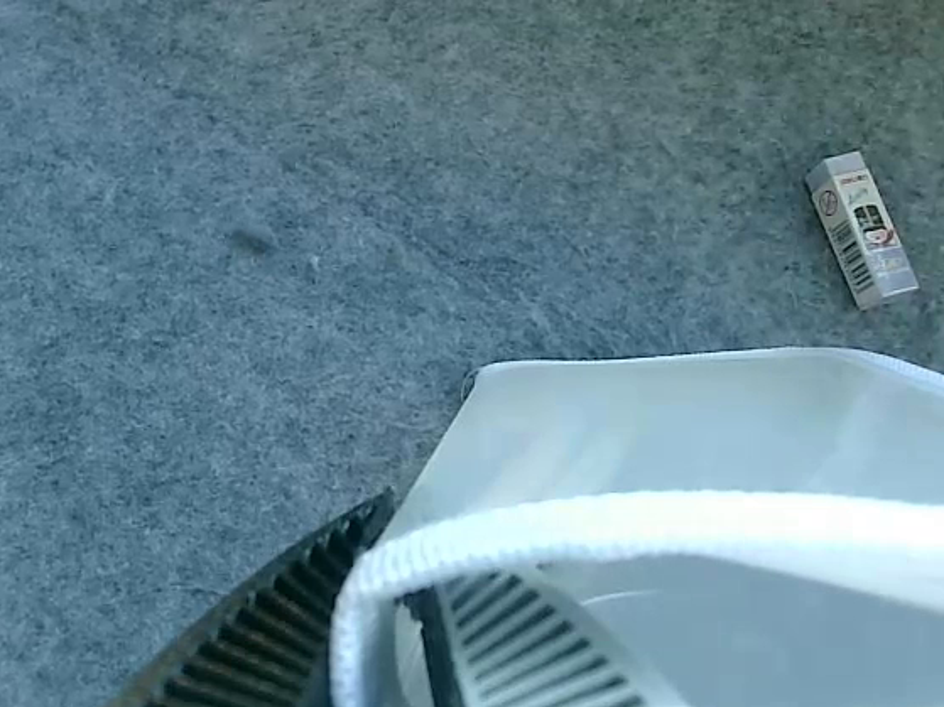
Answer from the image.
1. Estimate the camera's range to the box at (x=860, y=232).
0.285 m.
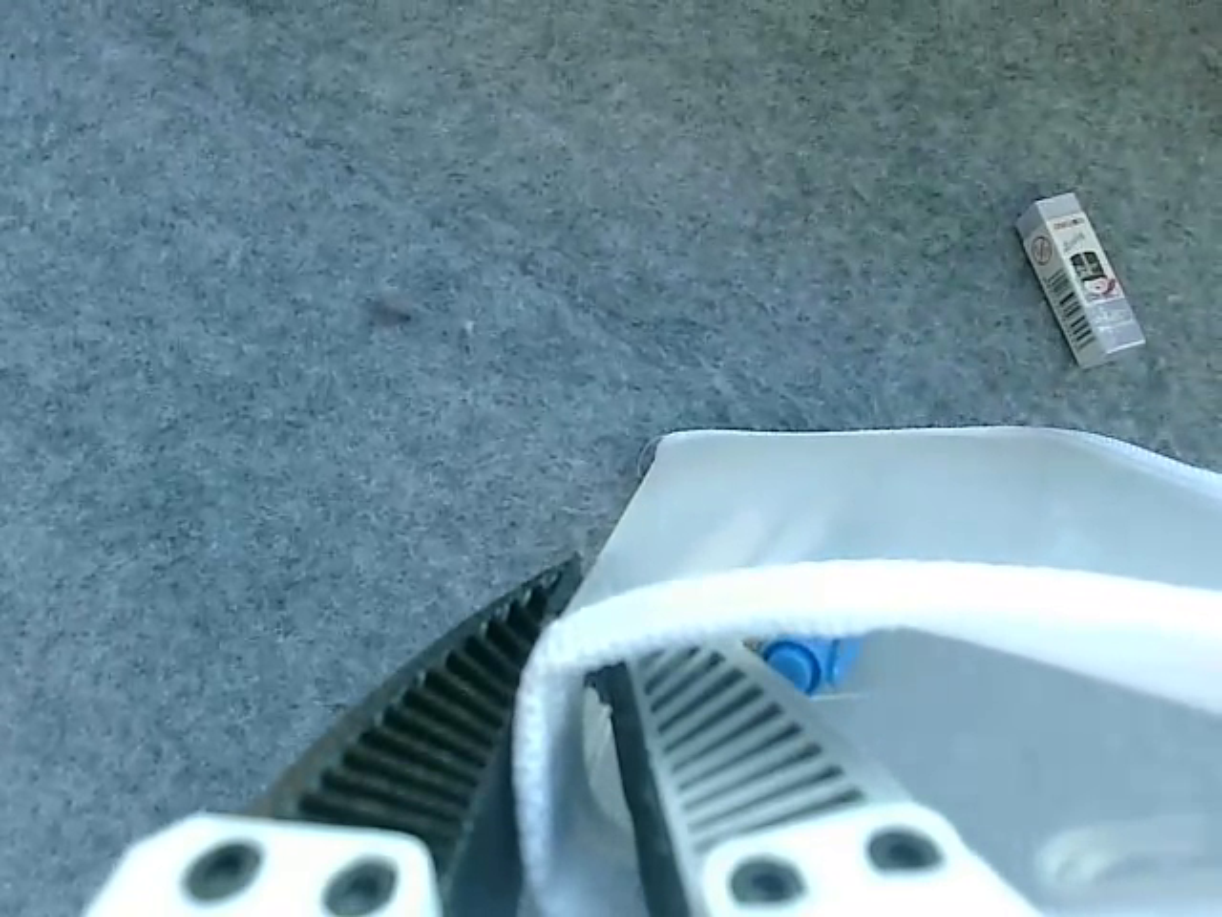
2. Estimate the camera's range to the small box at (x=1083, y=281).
0.287 m.
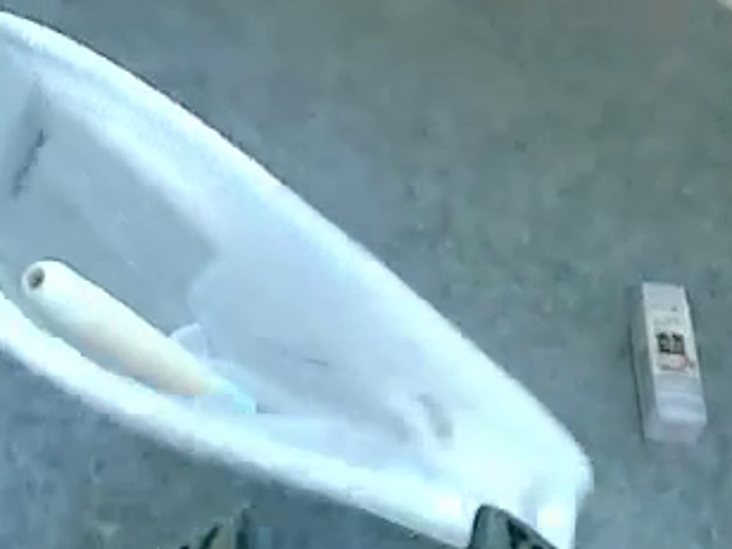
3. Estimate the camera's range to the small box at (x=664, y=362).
0.359 m.
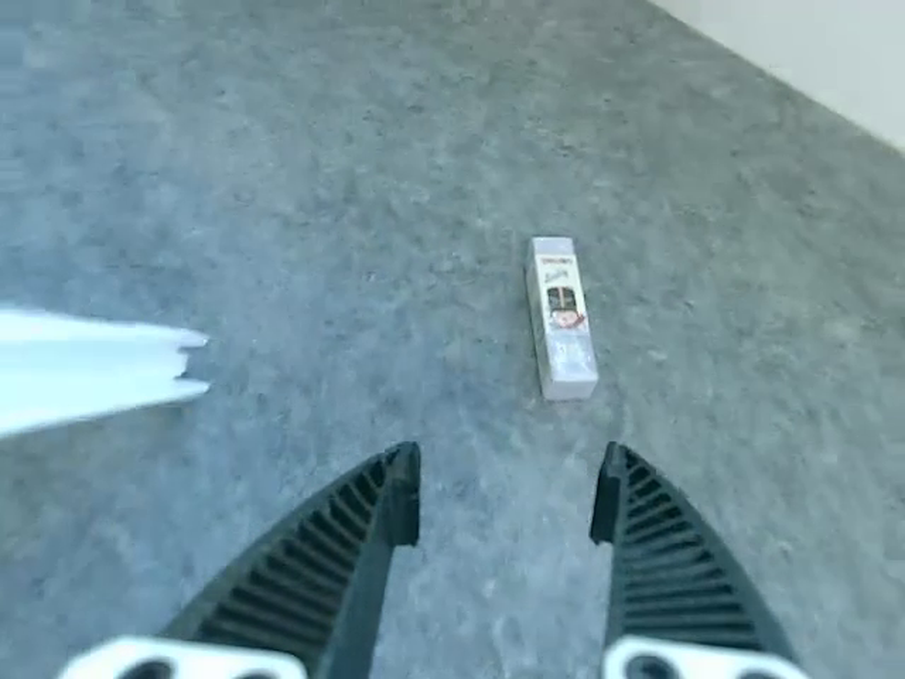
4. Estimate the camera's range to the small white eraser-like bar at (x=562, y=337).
0.222 m.
